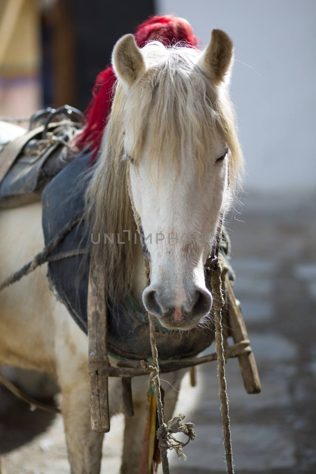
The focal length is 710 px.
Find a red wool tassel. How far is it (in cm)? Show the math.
Pixel: (108, 75)
Edge pixels: (75, 141), (175, 17)
Span in pixels = √((175 − 75)² + (141 − 17)²) = 159 px
Actual span ≈ 37.7 cm
Distance from the camera = focal length × actual span / span in pixels = 710 × 37.7 / 159 = 168.3 cm
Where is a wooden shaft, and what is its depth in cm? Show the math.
Pixel: (97, 350)
Edge pixels: (90, 265), (100, 431)
Span in pixels = √((100 − 90)² + (431 − 265)²) = 166 px
Actual span ≈ 35.6 cm
Distance from the camera = focal length × actual span / span in pixels = 710 × 35.6 / 166 = 152.3 cm
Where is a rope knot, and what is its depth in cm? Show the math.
Pixel: (173, 429)
Edge pixels: (172, 449), (181, 413)
Span in pixels = √((181 − 172)² + (449 − 413)²) = 37 px
Actual span ≈ 7.4 cm
Distance from the camera = focal length × actual span / span in pixels = 710 × 7.4 / 37 = 142.0 cm
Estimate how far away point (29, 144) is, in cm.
192.6
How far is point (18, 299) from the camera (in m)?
1.789
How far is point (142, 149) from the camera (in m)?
1.359
